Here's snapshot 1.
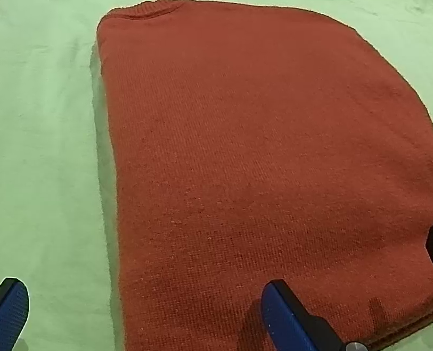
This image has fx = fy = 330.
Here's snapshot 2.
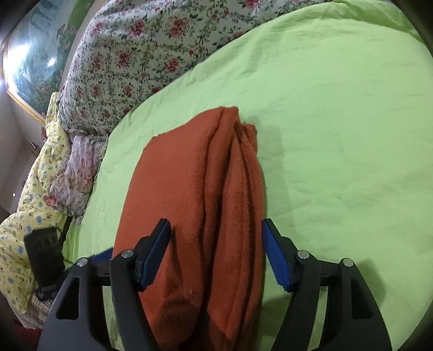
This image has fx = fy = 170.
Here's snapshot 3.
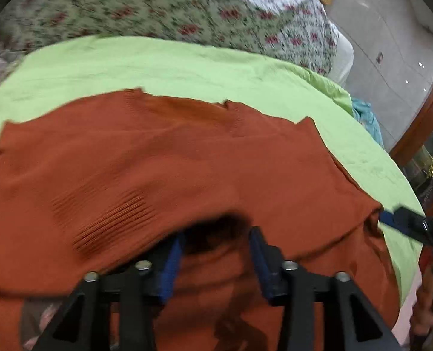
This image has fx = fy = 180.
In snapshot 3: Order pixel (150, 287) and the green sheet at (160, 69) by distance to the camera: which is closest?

pixel (150, 287)

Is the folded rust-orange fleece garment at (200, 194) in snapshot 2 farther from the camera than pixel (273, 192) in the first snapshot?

No.

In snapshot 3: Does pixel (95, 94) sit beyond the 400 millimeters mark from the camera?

No.

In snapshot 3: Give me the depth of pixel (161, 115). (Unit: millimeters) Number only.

209

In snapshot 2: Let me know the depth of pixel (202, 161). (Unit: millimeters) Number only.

125

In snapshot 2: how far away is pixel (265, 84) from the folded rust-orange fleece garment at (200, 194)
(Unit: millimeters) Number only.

171

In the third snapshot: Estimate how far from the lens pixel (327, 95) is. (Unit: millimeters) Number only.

617

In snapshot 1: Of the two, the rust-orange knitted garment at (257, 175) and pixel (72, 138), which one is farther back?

pixel (72, 138)

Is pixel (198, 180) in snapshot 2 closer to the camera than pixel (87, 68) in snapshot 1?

Yes.

